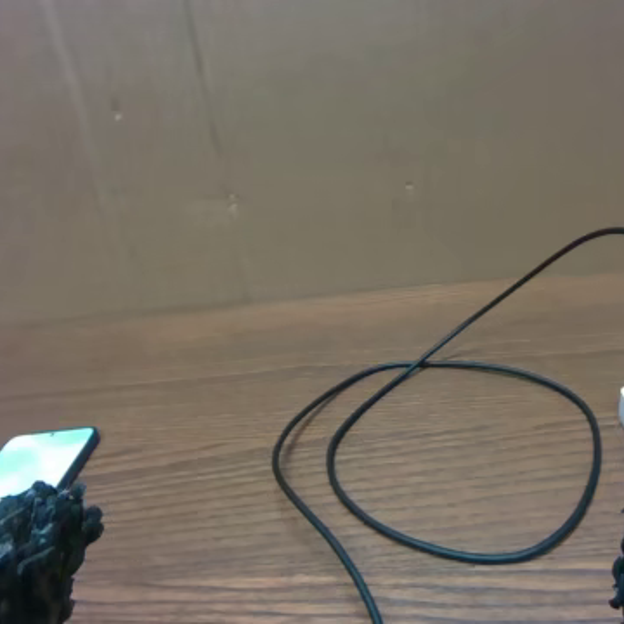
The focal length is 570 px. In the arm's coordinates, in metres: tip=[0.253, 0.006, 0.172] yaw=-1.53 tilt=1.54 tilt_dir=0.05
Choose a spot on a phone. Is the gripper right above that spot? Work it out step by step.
Phone: pixel (42, 456)
Going straight down, the gripper lands: below the image
Error right in the image ≈ -0.267 m
Error up in the image ≈ 0.258 m
Image right, in the arm's axes = (cos(yaw), sin(yaw)) = (cos(-1.53), sin(-1.53)) = (0.041, -0.999)
Image up, in the arm's axes = (-sin(yaw), cos(yaw)) = (0.999, 0.041)
Move = error right · image right + error up · image up = -0.267 · (0.041, -0.999) + 0.258 · (0.999, 0.041) = (0.247, 0.277) m
Target = tip + move = (0.253, 0.006) + (0.247, 0.277) = (0.500, 0.283) m
Distance to move = √(0.247² + 0.277²) = 0.371 m
Lined up (within 0.02 m)? 0.371 ≥ 0.02, so no
